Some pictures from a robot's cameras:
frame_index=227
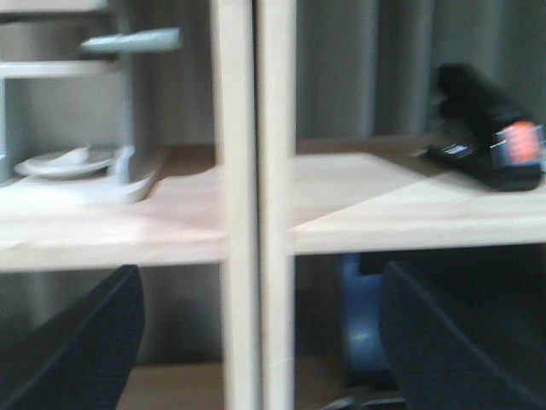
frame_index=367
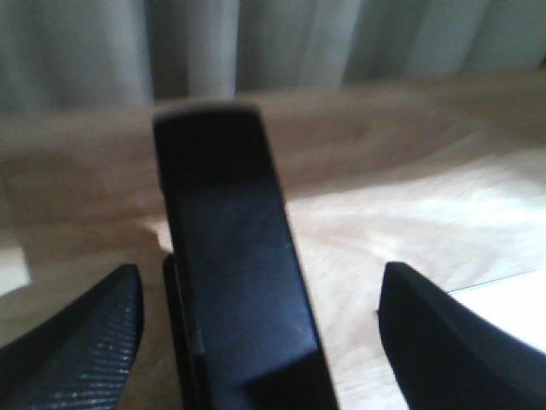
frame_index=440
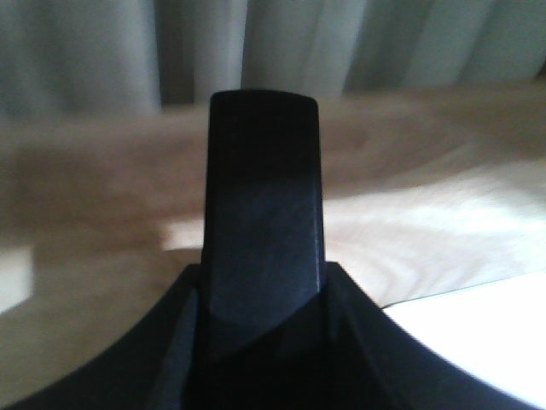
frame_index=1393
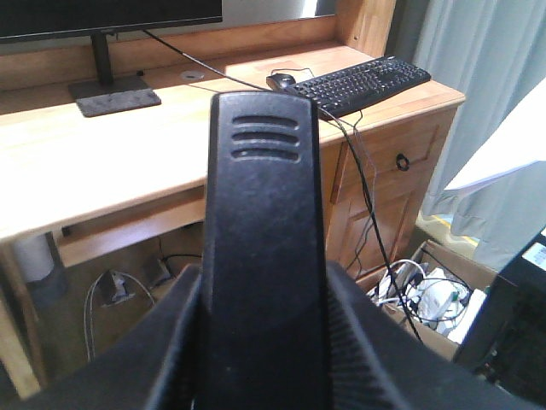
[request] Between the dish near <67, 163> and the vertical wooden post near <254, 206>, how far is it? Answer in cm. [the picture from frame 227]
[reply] Roughly 24.8 centimeters in a straight line.
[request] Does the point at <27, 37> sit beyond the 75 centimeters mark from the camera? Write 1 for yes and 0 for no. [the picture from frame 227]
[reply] 0
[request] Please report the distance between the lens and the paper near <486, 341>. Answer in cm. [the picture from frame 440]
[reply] 20.2 centimeters from the camera.
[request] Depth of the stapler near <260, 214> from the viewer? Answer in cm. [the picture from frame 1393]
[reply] Maybe 11.0 centimeters.
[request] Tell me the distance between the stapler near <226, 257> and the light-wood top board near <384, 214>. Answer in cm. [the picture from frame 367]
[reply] Estimated: 13.2 centimeters.
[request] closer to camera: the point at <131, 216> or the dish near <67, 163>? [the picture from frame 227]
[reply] That would be the point at <131, 216>.
